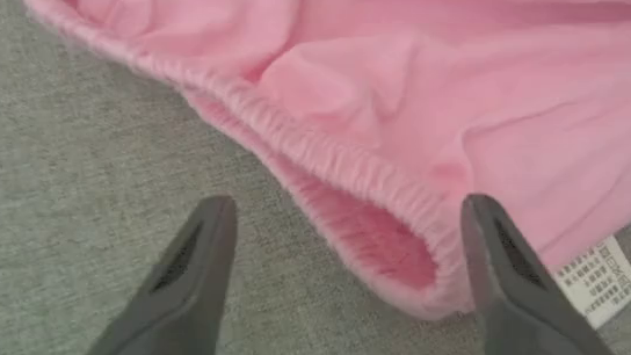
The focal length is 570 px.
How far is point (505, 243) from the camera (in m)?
0.094
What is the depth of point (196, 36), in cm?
15.1
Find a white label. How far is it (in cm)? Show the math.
Pixel: (599, 281)
Edge pixels: (582, 255), (619, 311)
Size in the image = sqrt((619 - 582)**2 + (311 - 255)**2) = 67 px
Actual size ~ 1.8 cm
Distance = focal length * actual size / size in the image = 570 * 1.8 / 67 = 15.3 cm
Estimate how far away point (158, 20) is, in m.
0.150
